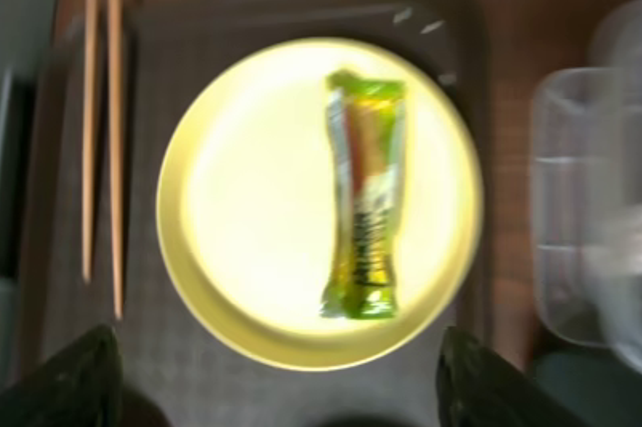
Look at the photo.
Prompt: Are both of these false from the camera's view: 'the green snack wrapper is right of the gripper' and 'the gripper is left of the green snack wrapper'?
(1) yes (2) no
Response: 2

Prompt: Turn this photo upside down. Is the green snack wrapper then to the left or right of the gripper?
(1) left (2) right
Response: 1

